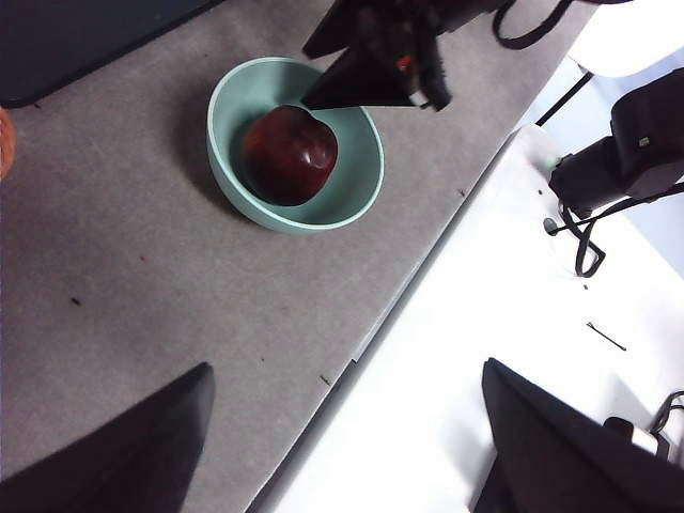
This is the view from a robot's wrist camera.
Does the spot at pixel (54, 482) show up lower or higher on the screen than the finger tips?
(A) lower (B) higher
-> (A)
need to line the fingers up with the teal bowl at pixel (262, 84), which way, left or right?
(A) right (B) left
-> (B)
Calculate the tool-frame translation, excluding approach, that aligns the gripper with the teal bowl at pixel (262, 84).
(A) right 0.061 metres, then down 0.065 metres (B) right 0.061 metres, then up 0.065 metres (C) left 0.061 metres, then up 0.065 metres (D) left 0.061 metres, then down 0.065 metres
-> (C)
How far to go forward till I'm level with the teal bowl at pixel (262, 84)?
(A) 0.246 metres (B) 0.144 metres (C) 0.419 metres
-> (A)
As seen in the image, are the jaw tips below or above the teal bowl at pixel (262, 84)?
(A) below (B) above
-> (A)
